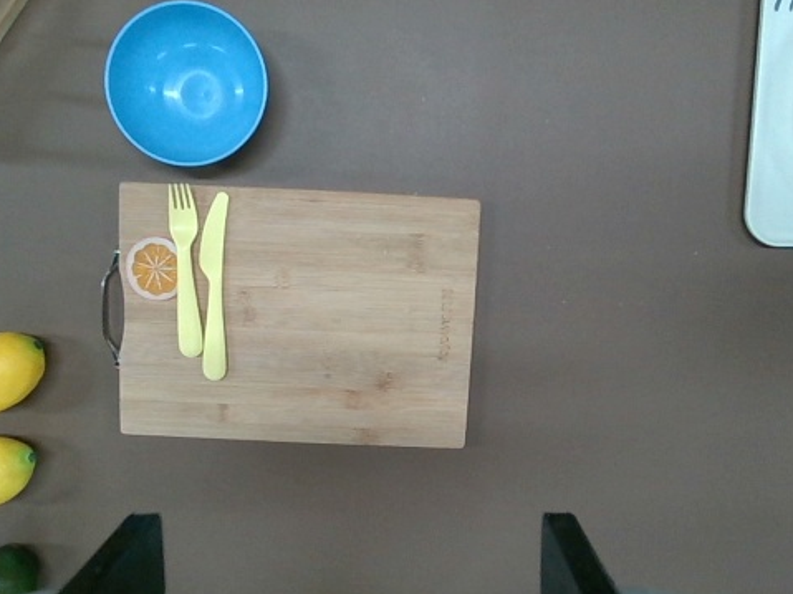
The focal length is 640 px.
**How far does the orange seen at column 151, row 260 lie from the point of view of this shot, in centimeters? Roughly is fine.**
59

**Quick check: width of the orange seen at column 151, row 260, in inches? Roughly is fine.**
2

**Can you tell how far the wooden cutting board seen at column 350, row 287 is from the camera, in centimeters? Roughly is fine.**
60

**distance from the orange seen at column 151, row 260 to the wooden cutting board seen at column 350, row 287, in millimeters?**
183

